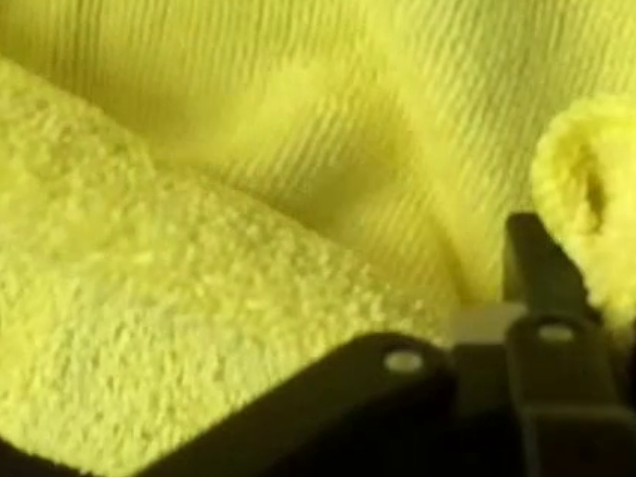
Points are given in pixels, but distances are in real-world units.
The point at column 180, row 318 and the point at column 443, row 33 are 6.4 cm apart.
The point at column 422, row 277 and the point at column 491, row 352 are 5.2 cm apart.
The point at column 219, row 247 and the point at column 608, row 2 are 7.5 cm apart.
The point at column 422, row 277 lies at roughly 18.3 cm from the camera.
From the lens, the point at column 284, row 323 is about 17.9 cm away.
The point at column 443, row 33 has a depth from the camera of 17.2 cm.
